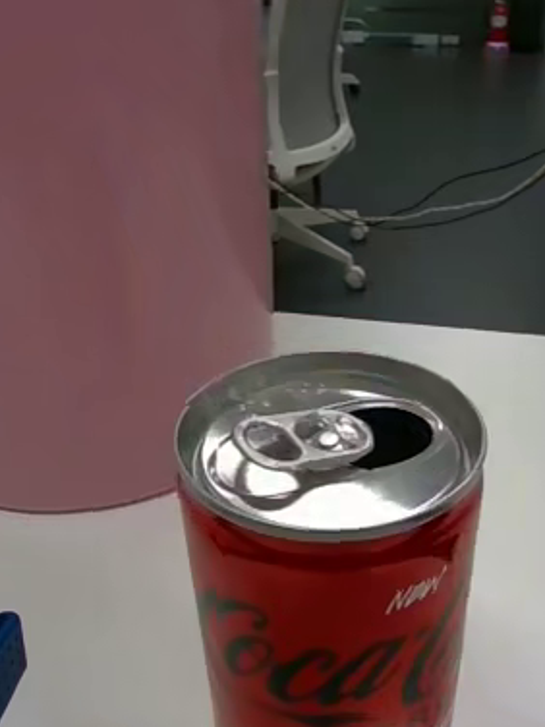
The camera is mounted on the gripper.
Q1. Find the distance between the spot at (443, 548) and the camera. A rough figure will do. Tell me briefly.
A1. 4 inches.

Q2. Estimate depth: the can seen at (335, 619). A rough figure will do. Tell me briefly.
A2. Close to 4 inches.

Q3. camera distance: the spot at (522, 399) less than the spot at (385, 186)?
A3. yes

Q4. Which is the more distant of the spot at (238, 488) and the spot at (304, 169)? Tell me briefly.
A4. The spot at (304, 169), I'd say.

Q5. How distant is the spot at (304, 169) from the can seen at (335, 619)? A rough figure will do. Tell me briefly.
A5. approx 88 inches

